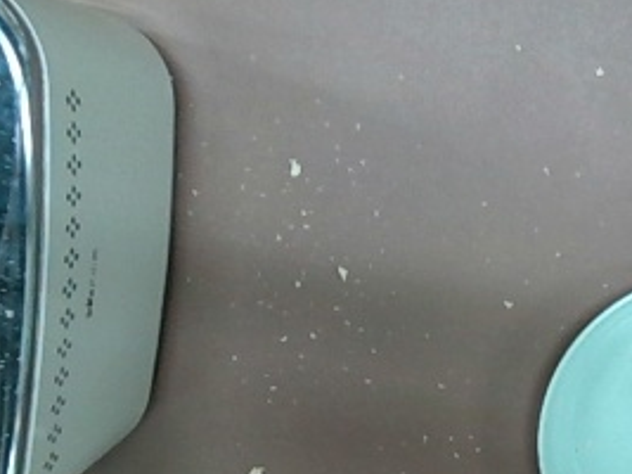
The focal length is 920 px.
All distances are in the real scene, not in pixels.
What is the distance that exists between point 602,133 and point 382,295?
15.7 cm

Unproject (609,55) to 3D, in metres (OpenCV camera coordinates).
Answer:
(0.164, -0.102, 0.503)

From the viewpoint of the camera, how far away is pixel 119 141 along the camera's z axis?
1.487 ft

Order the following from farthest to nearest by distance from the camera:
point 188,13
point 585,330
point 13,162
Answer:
1. point 188,13
2. point 585,330
3. point 13,162

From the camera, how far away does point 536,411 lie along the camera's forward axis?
53.2 cm

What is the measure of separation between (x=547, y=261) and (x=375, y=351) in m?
0.115

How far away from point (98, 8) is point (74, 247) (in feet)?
0.627

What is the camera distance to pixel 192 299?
559 mm

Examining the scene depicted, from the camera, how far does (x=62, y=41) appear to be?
404 millimetres

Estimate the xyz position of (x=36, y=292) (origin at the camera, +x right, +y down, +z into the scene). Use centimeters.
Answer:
(-11.0, 2.3, 38.8)

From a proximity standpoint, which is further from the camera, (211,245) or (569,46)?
(211,245)

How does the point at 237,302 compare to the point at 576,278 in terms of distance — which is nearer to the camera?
the point at 576,278

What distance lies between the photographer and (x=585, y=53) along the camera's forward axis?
0.505 m

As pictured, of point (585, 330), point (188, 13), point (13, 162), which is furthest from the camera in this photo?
point (188, 13)

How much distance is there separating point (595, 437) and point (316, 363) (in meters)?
0.172

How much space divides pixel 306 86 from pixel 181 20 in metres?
0.079

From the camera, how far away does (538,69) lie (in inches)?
20.13

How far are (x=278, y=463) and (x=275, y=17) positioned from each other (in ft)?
0.858

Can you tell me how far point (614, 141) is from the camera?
508 millimetres

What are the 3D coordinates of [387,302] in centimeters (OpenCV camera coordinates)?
(4.2, 3.8, 54.0)

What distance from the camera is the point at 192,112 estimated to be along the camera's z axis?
547 mm

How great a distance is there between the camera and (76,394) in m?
0.437

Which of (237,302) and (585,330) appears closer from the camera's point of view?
(585,330)
